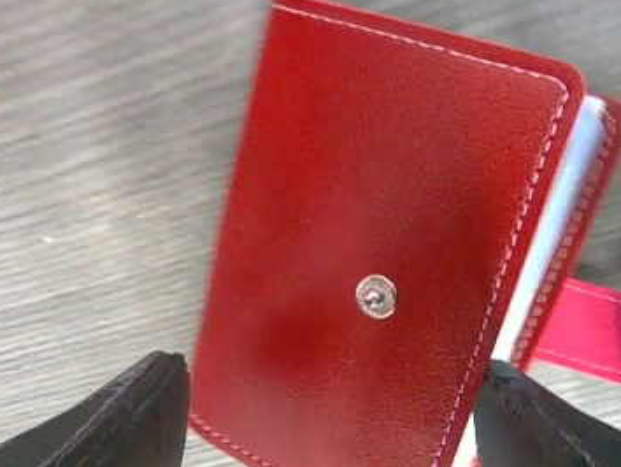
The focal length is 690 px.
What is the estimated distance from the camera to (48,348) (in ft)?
0.62

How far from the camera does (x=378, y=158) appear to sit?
13.8cm

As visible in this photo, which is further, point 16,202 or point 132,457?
point 16,202

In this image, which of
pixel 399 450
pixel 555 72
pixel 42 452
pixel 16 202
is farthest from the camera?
pixel 16 202

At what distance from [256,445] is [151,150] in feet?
0.25

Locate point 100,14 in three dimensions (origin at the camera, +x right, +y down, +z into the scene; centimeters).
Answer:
(-4.8, -5.0, 16.6)

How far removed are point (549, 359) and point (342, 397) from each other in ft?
0.17

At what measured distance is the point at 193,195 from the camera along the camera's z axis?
0.573 feet

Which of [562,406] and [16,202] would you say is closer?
[562,406]

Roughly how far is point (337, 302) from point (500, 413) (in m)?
0.04

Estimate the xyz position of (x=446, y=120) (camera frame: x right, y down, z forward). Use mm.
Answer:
(26, -21, 131)

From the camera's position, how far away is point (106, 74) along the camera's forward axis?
0.17 metres

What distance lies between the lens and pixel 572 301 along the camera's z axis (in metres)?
0.16

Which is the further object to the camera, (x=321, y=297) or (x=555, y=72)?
(x=321, y=297)

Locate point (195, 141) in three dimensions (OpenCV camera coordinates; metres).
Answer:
(-0.028, -0.022, 0.171)

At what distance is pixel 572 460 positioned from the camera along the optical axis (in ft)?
0.28

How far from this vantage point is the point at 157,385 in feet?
0.41

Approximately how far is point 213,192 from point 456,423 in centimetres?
8.1

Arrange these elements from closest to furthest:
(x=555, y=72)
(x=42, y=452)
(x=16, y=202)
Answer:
(x=42, y=452) → (x=555, y=72) → (x=16, y=202)

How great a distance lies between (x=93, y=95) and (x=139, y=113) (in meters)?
0.01

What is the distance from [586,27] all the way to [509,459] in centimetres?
9.8

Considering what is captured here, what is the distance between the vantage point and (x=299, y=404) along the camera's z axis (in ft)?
0.51

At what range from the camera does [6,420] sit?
198mm
